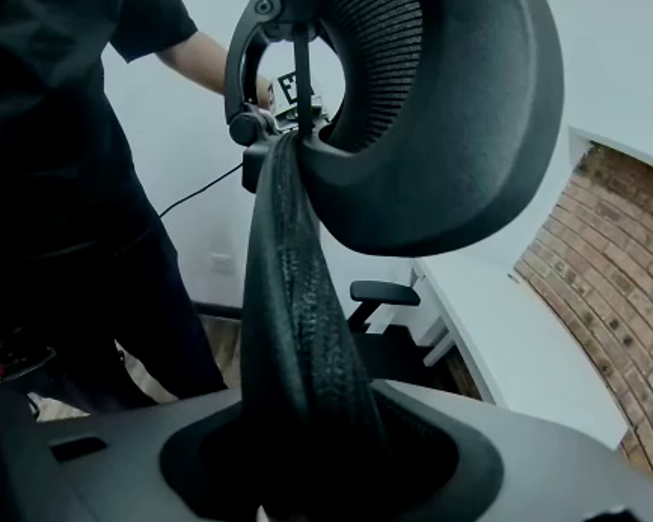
the surface at (163,189) observed depth: 80 cm
range to the surface at (487,319): 53 cm
the surface at (377,275) camera depth: 109 cm
the surface at (484,248)/the surface at (228,328) farther from lens: The surface at (228,328)
the surface at (278,85) depth (from camera): 34 cm
true distance the surface at (228,328) to the surface at (487,319): 114 cm
